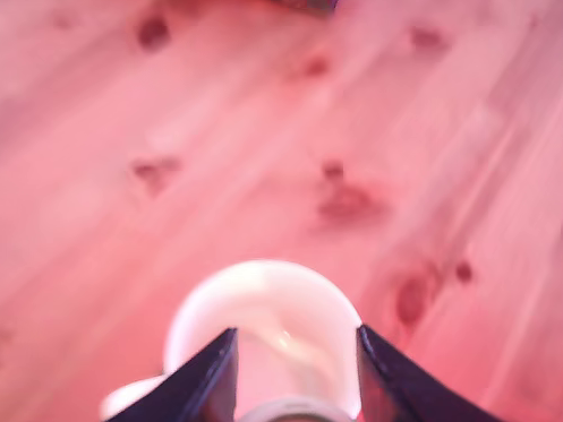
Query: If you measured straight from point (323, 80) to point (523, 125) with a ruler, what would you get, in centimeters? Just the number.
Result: 15.9
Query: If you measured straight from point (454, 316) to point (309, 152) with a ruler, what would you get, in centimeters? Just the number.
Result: 14.7
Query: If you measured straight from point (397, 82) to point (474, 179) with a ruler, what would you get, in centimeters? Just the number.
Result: 10.5
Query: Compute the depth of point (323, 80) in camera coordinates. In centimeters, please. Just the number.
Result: 41.0
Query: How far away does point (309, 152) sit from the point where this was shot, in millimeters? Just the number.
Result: 367
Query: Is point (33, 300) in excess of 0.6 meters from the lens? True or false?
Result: False
